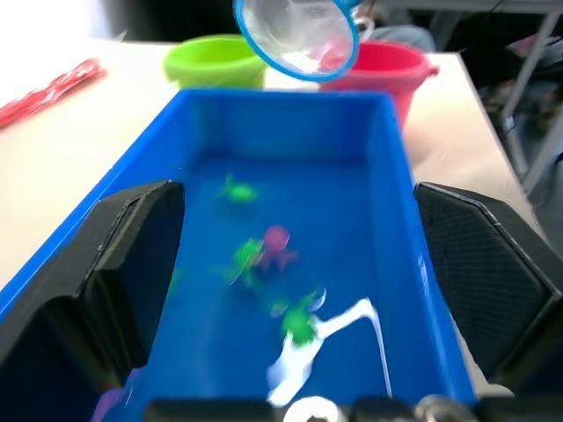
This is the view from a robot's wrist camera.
<question>Depth to pixel (470, 213), please.</question>
<answer>approx. 7.3 centimetres</answer>
<question>Depth to pixel (480, 331), please.</question>
<answer>approx. 7.0 centimetres</answer>
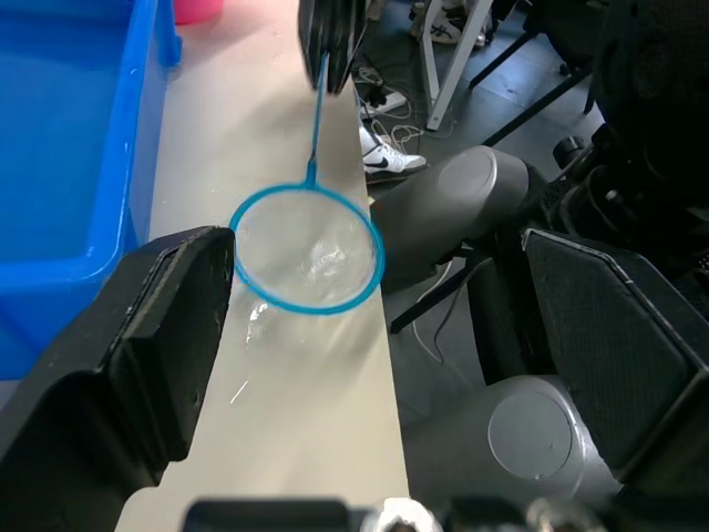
<question>Depth to pixel (594, 335), please.</question>
<answer>approx. 7.3 centimetres</answer>
<question>Depth to pixel (90, 331), please.</question>
<answer>approx. 5.8 centimetres</answer>
